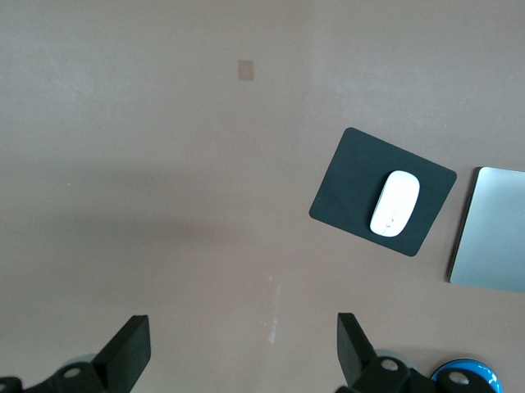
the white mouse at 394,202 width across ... 2.3 in.
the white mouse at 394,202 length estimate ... 4.3 in.
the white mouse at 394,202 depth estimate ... 20.2 in.
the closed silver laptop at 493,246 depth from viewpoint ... 21.4 in.
